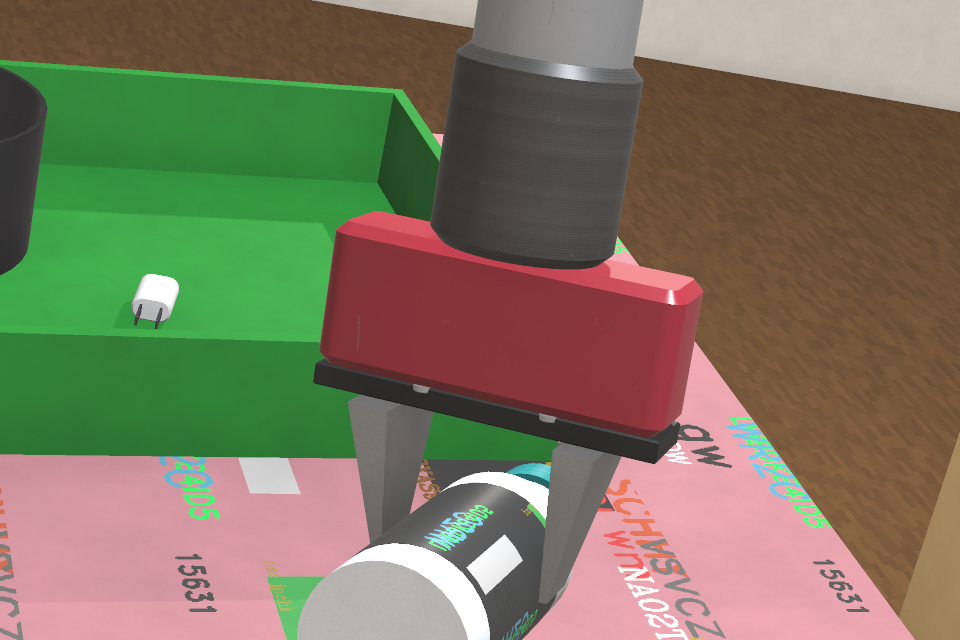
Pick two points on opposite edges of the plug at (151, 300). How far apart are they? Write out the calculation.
Actual size ≈ 2.4 cm
Edges: (135, 295), (172, 307)
Size in the image = √((172 - 135)² + (307 - 295)²) = 39 px
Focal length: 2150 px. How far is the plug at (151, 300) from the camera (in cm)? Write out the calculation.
Distance = focal length × actual size / size in the image = 2150 × 2.4 / 39 = 132.3 cm
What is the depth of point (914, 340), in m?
3.844
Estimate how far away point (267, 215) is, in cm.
151.2
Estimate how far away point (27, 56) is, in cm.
426.3
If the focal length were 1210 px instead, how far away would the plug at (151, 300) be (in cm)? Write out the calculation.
Distance = focal length × actual size / size in the image = 1210 × 2.4 / 39 = 74.5 cm
